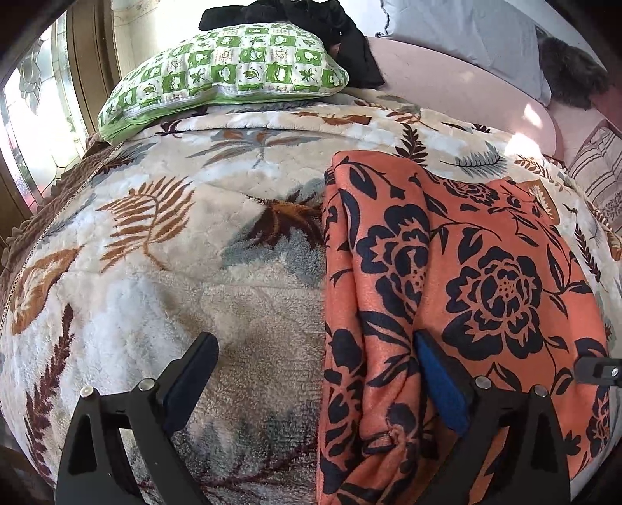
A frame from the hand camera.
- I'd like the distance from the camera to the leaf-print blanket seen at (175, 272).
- Approximately 0.138 m.
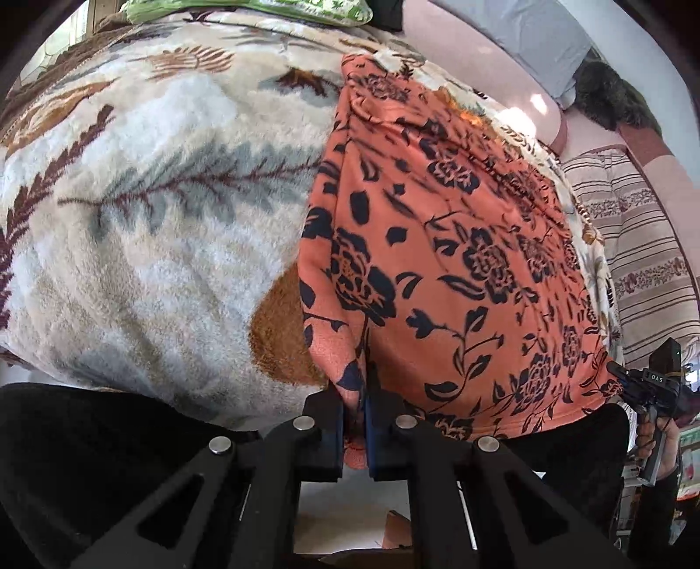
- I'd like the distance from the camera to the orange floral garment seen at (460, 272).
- Approximately 0.192 m.
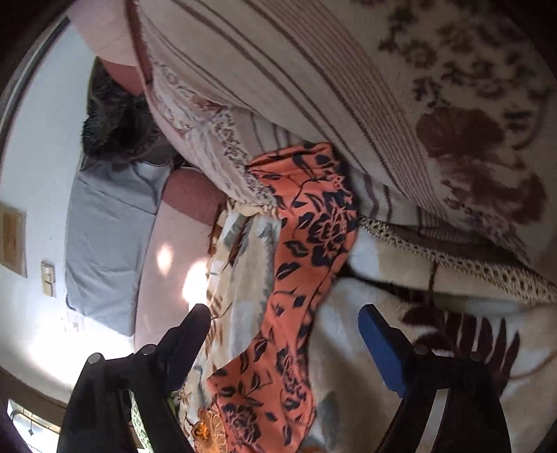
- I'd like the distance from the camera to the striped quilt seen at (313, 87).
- Approximately 0.088 m.
